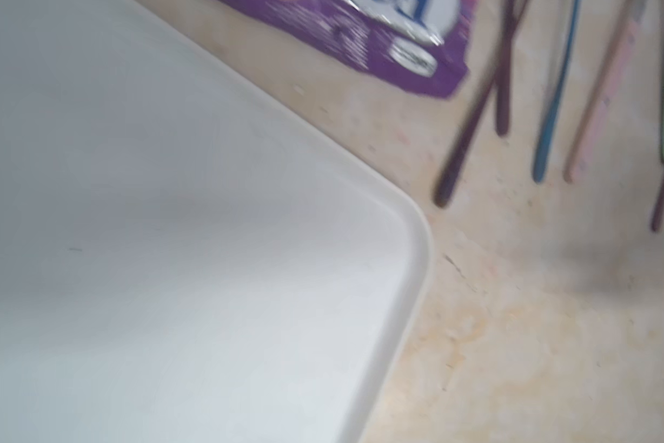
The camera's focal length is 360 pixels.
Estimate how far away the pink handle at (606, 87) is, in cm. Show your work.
Real size ≈ 12.3 cm
Edge pixels: (570, 182), (634, 17)
Size in the image = √((634 - 570)² + (182 - 17)²) = 177 px
Distance from the camera = focal length · real size / size in the image = 360 · 12.3 / 177 = 25.0 cm
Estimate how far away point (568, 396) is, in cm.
28.3
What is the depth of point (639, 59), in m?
0.275
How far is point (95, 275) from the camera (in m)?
0.145
